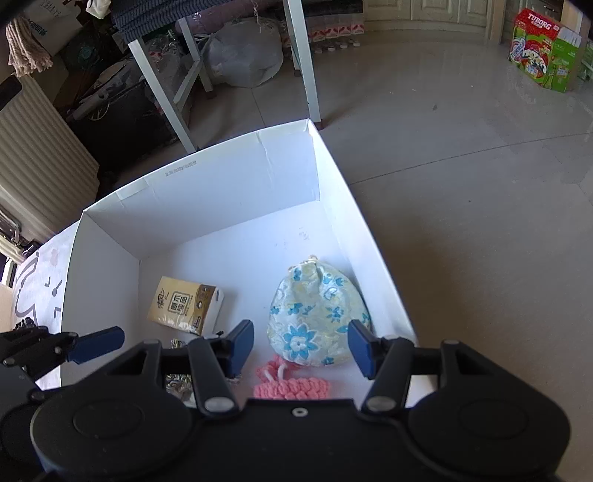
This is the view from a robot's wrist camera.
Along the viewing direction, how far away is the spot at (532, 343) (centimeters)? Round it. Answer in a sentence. The depth of the spot at (532, 343) is 34 centimeters.
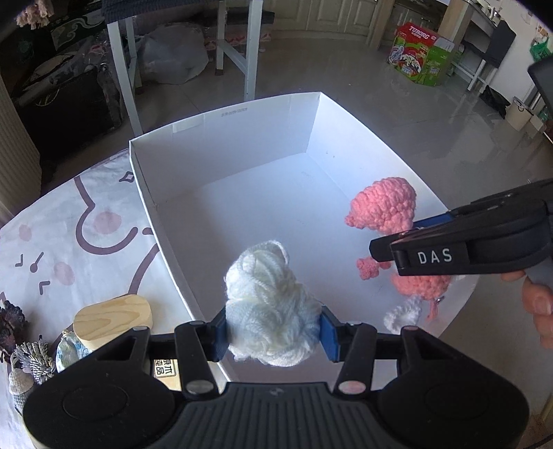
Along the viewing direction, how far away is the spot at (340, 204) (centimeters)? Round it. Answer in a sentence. The depth of the spot at (340, 204) is 36 centimeters.
